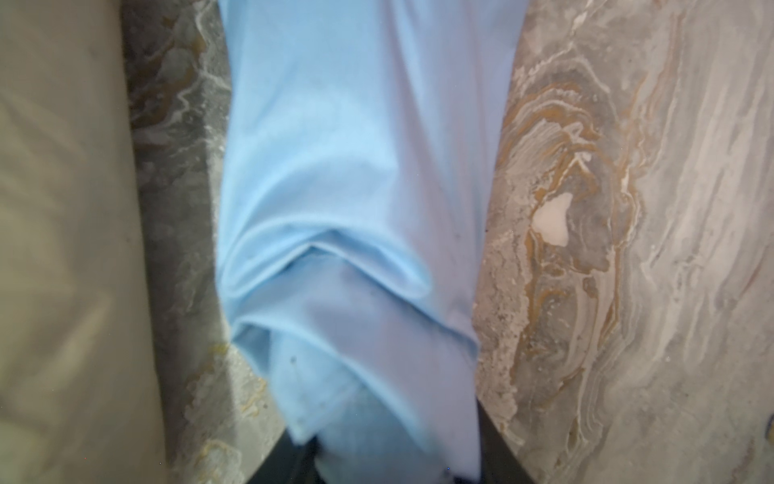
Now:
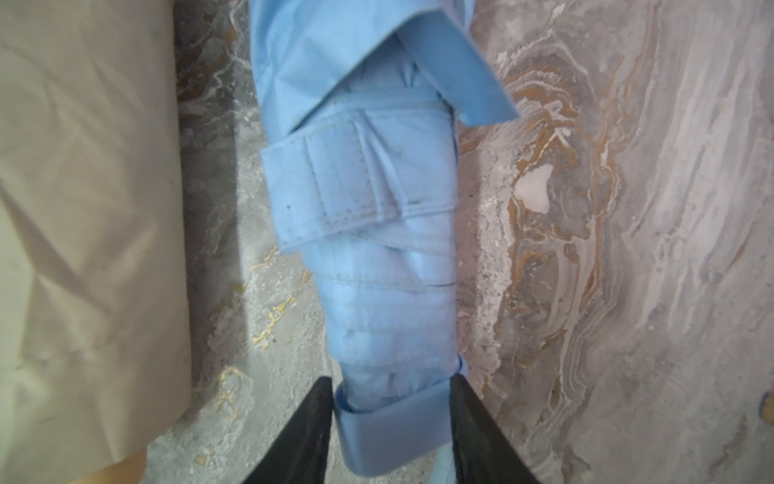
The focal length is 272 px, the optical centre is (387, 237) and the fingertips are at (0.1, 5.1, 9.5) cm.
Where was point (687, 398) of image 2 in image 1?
[700, 427]
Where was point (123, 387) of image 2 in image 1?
out of view
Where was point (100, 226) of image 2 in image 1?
[28, 318]
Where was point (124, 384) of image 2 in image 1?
out of view
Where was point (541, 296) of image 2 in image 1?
[559, 335]
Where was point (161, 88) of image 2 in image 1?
[107, 121]
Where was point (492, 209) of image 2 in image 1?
[508, 244]
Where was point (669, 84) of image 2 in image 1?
[691, 103]
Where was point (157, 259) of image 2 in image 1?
[111, 341]
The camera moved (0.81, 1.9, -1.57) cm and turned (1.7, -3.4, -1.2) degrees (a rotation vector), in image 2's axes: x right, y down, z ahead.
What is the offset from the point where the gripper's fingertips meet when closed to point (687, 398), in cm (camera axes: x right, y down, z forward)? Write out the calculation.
Same point in image 1: (700, 427)
Lens distortion: small
With the camera's turn undone = (700, 427) rotated by (-1.7, 3.4, 1.2) degrees = (744, 462)
Disparity in y = 462 − 398 = 64 px
Pixels from centre = 462 − 237 = 225 px
Depth = (focal length × move down − pixels from centre × move ahead) / disparity = (272 × 1.9 − 225 × (-1.57)) / 64 = (516.8 − (-353.25)) / 64 = 870.05 / 64 = 13.6 cm
Right of the camera ≈ 15.1 cm
Down from the camera ≈ 7.6 cm
From the fingertips = (right, down, depth) − fingertips = (15.1, 7.6, 13.6) − (0.1, 5.1, 9.5) = (15.0, 2.5, 4.1) cm
Between the fingers? no
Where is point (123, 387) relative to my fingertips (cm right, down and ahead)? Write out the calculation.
Same point in image 1: out of view, so can't triangulate
Depth by eye ≈ 7.8 cm
Right of the camera ≈ -7.6 cm
Down from the camera ≈ 4.0 cm
From the fingertips = (right, down, depth) − fingertips = (-7.6, 4.0, 7.8) − (0.1, 5.1, 9.5) = (-7.7, -1.1, -1.7) cm
Between the fingers? no
